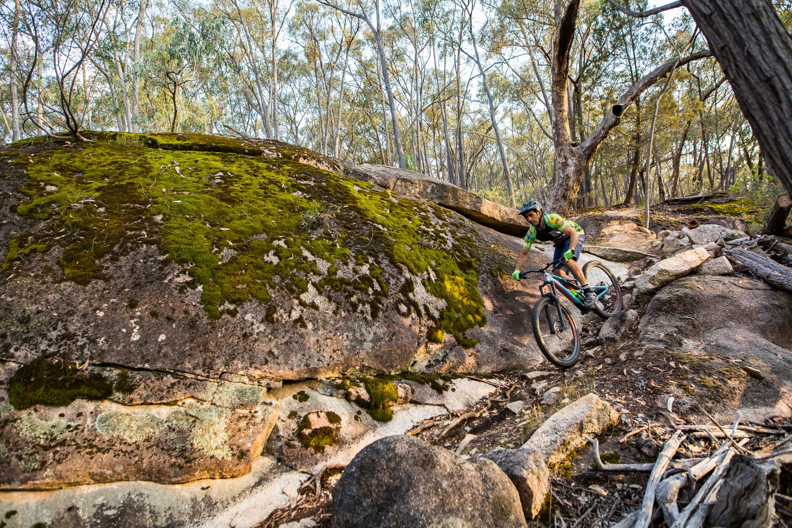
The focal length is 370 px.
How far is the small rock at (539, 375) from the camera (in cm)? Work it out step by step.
Edge pixels: (522, 374), (552, 374)
Actual size ≈ 36.6 cm
Size in pixels = 552 − 522 = 30 px
Distance = focal length × actual size / size in pixels = 370 × 36.6 / 30 = 451.4 cm
